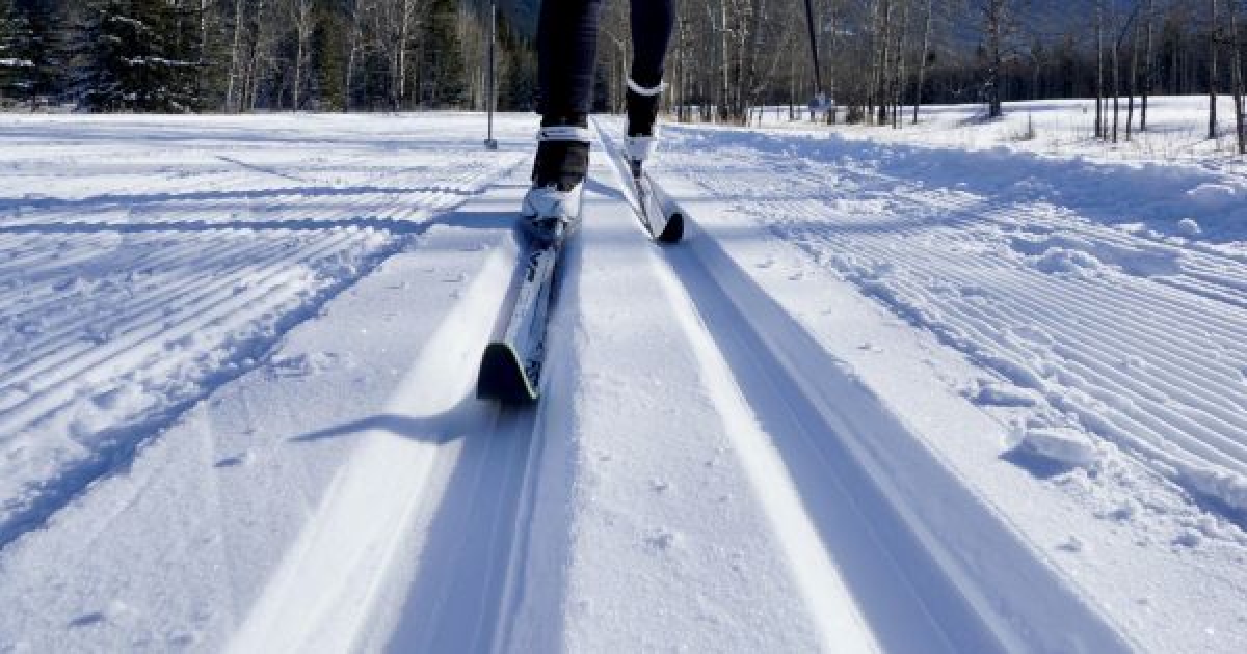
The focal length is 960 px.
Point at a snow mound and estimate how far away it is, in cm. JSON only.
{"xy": [1060, 447], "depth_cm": 79.7}
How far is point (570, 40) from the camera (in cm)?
144.6
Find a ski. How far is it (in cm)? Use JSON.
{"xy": [522, 333], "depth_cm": 101.9}
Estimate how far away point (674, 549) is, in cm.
66.8
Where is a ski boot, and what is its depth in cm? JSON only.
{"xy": [555, 181], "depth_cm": 143.6}
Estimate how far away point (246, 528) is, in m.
0.652
